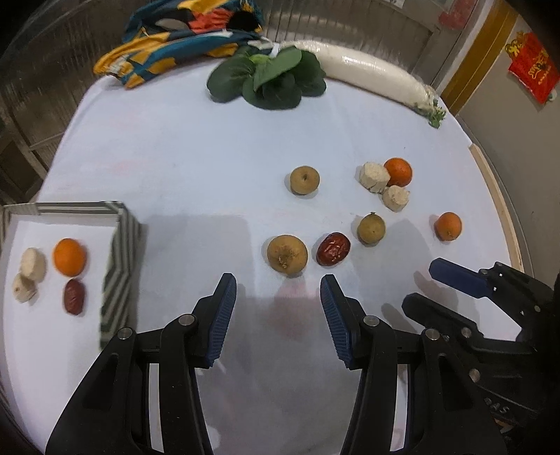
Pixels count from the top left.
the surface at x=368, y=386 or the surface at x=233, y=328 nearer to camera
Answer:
the surface at x=368, y=386
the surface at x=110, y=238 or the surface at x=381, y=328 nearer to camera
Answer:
the surface at x=381, y=328
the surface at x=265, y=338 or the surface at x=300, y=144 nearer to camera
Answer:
the surface at x=265, y=338
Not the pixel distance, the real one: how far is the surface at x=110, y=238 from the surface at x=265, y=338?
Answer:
146mm
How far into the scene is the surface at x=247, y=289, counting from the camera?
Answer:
146mm
